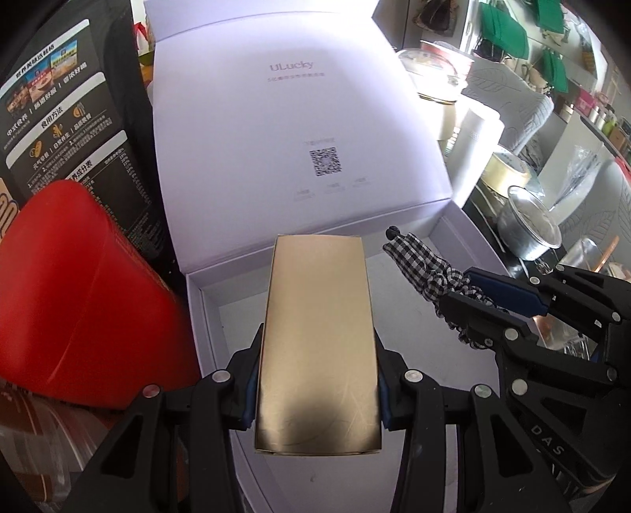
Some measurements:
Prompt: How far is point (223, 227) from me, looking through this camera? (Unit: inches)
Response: In camera coordinates, point (223, 227) has a depth of 5.6 inches.

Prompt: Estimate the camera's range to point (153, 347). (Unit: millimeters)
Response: Point (153, 347) is at a depth of 98 millimeters.

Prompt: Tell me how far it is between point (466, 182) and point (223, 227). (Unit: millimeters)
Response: Straight-line distance, point (466, 182) to point (223, 227): 241 millimeters.

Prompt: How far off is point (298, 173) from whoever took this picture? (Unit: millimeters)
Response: The range from the camera to point (298, 173) is 149 millimeters.

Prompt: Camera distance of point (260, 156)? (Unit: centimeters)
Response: In this image, the depth of point (260, 156) is roughly 14.3 centimeters.

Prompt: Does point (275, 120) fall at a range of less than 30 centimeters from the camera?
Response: yep

